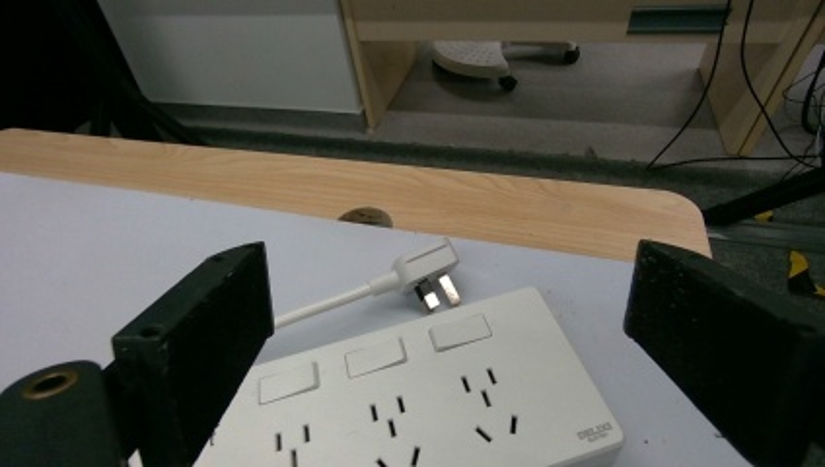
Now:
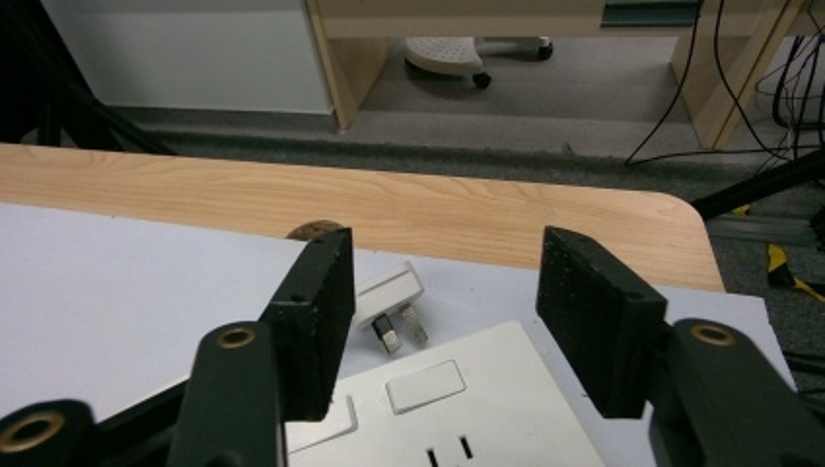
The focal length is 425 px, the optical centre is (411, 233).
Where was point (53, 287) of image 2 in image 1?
[149, 254]
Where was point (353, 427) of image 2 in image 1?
[403, 359]
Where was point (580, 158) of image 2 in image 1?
[603, 162]
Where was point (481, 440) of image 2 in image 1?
[503, 372]
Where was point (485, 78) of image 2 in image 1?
[511, 81]
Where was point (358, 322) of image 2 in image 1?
[406, 283]
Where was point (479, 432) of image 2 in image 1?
[502, 366]
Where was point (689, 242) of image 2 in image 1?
[688, 233]
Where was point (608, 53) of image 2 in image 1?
[634, 58]
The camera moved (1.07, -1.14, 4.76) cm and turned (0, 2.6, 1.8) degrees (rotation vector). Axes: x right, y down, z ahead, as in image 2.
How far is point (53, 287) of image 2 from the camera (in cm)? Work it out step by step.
In image 1: (149, 254)
Lens distortion: small
Corrected for the turn = (149, 254) rotated by (0, -2.6, -1.8) degrees = (122, 263)
Shift in x = 122 − 53 = 69 px
Pixels from centre = 122 − 411 = -289 px
Depth = (focal length × move right − pixels from centre × move ahead) / shift = (425 × 1.07 − (-289) × 4.76) / 69 = (454.75 − (-1375.64)) / 69 = 1830.39 / 69 = 26.5 cm
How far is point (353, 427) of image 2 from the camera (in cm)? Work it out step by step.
In image 1: (403, 359)
Lens distortion: small
Corrected for the turn = (403, 359) rotated by (0, -2.6, -1.8) degrees = (388, 360)
Shift in y = 360 − 427 = -67 px
Pixels from centre = 360 − 233 = 127 px
Depth = (focal length × move down − pixels from centre × move ahead) / shift = (425 × (-1.14) − 127 × 4.76) / (-67) = (-484.5 − 604.52) / (-67) = -1089.02 / (-67) = 16.3 cm
